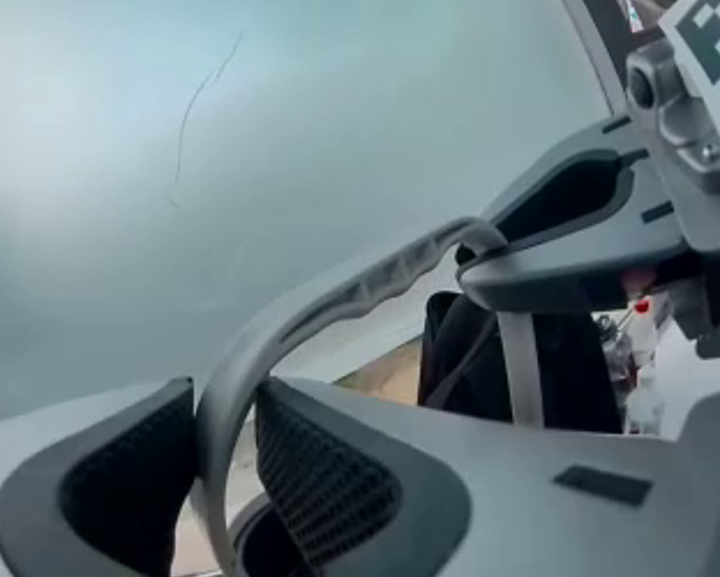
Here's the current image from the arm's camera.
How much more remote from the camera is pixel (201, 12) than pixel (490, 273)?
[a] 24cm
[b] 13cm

a

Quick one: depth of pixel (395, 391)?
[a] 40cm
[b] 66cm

b

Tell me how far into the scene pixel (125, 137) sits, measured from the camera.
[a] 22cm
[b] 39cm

b

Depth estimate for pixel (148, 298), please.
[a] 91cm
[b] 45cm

b

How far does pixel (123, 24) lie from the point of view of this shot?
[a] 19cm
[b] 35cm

b

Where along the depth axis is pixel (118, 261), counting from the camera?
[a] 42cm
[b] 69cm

a

